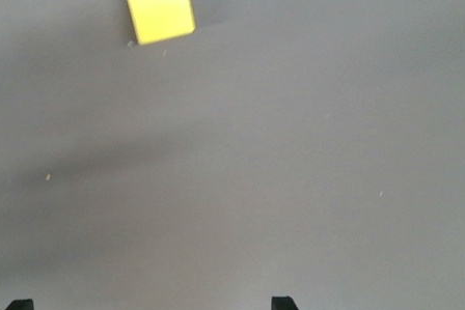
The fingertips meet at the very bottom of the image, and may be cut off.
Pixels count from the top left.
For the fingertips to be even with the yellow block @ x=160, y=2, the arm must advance 201 mm.
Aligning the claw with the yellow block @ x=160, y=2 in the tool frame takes 4 mm left and 172 mm up.
